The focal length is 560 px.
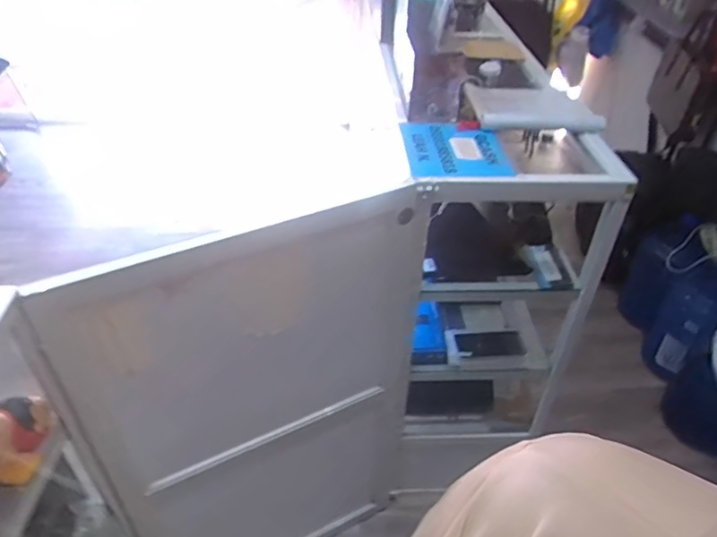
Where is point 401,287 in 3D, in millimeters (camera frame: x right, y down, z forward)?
(85, 39, 1126)

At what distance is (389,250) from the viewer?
104.0 centimetres

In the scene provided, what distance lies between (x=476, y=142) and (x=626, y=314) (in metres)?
1.378

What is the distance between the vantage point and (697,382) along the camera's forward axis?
149.8 centimetres

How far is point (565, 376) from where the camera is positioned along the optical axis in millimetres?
1893

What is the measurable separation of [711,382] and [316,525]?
44.00 inches

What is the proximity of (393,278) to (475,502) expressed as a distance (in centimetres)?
84.8

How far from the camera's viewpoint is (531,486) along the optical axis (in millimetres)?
239

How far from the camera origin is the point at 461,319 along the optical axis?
1347 mm

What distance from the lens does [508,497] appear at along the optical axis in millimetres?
243

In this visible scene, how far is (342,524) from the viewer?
4.961 ft

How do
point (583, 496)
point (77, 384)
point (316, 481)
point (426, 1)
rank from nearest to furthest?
point (583, 496) < point (77, 384) < point (426, 1) < point (316, 481)

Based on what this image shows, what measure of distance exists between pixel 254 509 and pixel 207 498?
0.418 feet

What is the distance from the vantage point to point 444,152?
1.039 metres

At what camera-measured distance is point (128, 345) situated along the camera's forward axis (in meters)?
0.854

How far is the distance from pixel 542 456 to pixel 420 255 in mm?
839

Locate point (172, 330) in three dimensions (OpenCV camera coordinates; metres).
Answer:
(-0.297, 0.100, 0.897)

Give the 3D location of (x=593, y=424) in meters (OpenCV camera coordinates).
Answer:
(0.731, 0.486, 1.742)

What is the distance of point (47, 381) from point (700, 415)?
1.573m

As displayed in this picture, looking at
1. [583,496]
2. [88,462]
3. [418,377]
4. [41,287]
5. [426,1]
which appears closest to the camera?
[583,496]

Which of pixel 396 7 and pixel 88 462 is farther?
pixel 396 7

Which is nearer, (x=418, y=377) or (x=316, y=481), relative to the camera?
(x=418, y=377)

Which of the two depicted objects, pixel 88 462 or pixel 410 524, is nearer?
pixel 88 462
